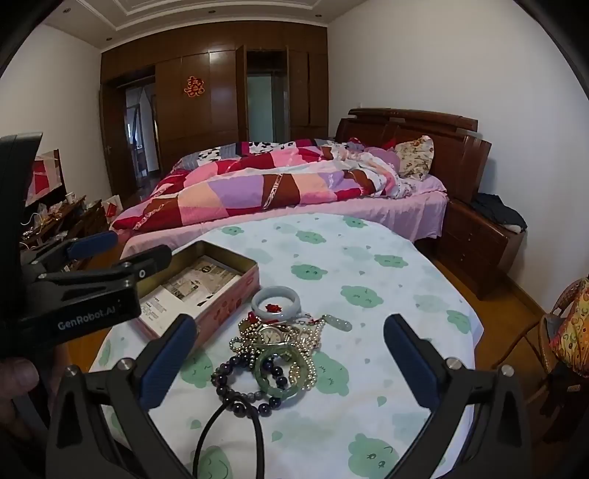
Locate the round table and estimate the distance from the camera (cm).
(x=368, y=265), 41.4 cm
What's the camera depth reading for the wooden nightstand? Use a full sentence.
As far as I can tell, the wooden nightstand is 100.7 cm from the camera.
